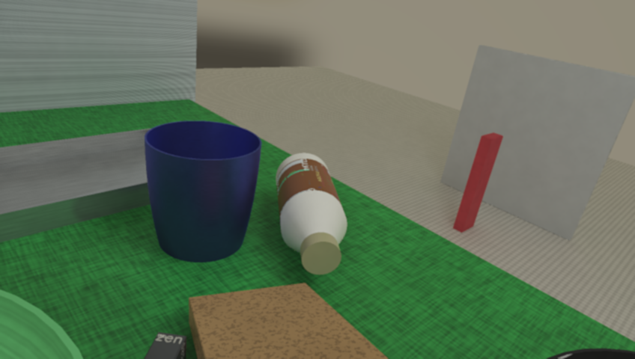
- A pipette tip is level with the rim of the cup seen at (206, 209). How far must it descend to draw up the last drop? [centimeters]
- 8.8 centimeters
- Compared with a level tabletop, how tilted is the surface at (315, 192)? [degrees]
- 3°
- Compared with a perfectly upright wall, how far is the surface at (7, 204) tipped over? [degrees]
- 90°
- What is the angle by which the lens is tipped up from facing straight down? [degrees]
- 66°
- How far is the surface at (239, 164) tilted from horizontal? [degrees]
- 89°
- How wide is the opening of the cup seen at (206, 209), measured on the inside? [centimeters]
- 8.5 centimeters
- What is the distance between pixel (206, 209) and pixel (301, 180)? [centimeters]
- 9.6 centimeters
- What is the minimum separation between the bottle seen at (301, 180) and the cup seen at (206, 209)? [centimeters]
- 2.5 centimeters
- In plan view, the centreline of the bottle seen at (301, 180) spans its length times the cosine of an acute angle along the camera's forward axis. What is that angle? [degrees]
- 11°
